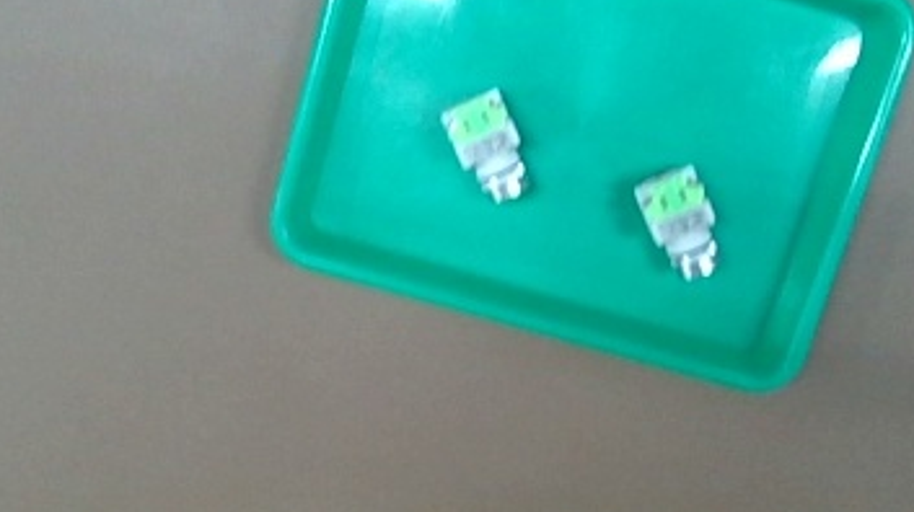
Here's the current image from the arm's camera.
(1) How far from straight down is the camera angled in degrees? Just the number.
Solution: 12
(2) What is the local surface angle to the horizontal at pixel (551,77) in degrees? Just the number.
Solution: 0
